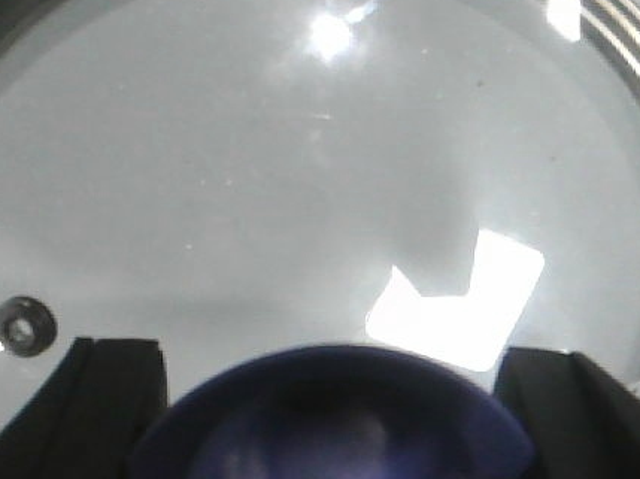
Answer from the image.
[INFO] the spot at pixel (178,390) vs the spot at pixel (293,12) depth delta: 2.5cm
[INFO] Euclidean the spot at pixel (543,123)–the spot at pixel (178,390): 9.3cm
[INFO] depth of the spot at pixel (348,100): 13.9cm
